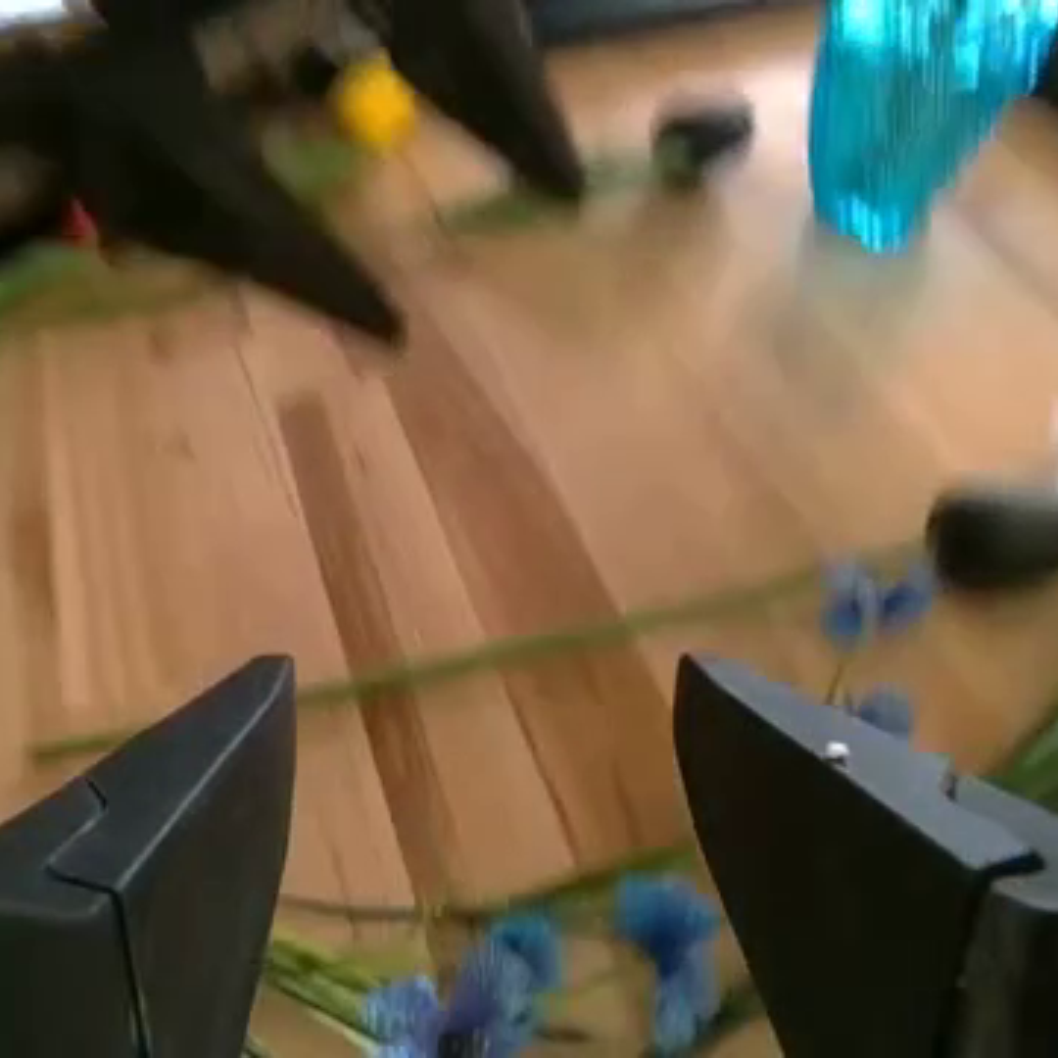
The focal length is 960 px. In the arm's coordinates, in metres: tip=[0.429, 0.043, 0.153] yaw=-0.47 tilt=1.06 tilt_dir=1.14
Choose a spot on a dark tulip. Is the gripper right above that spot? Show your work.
Dark tulip: at (1009, 530)
Where the gripper would land: (508, 1030)
Offset right in the picture ≈ 0.158 m
Offset up in the picture ≈ 0.128 m
Picture right, in the arm's axes = (cos(yaw), sin(yaw)) = (cos(-0.47), sin(-0.47)) = (0.892, -0.453)
Picture up, in the arm's axes = (-sin(yaw), cos(yaw)) = (0.453, 0.892)
Move = offset right × picture right + offset up × picture up = 0.158 × (0.892, -0.453) + 0.128 × (0.453, 0.892) = (0.199, 0.043) m
Target = tip + move = (0.429, 0.043) + (0.199, 0.043) = (0.628, 0.086) m
Distance to move = √(0.199² + 0.043²) = 0.204 m
Lined up (within 0.02 m)? 0.204 ≥ 0.02, so no
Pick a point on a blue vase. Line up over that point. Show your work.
Blue vase: at (930, 63)
Where the gripper would land: (508, 1030)
Offset right in the picture ≈ 0.179 m
Offset up in the picture ≈ 0.308 m
Picture right, in the arm's axes = (cos(yaw), sin(yaw)) = (cos(-0.47), sin(-0.47)) = (0.892, -0.453)
Picture up, in the arm's axes = (-sin(yaw), cos(yaw)) = (0.453, 0.892)
Move = offset right × picture right + offset up × picture up = 0.179 × (0.892, -0.453) + 0.308 × (0.453, 0.892) = (0.299, 0.194) m
Target = tip + move = (0.429, 0.043) + (0.299, 0.194) = (0.728, 0.237) m
Distance to move = √(0.299² + 0.194²) = 0.356 m
Lined up before moving (within 0.02 m)? 0.356 ≥ 0.02, so no
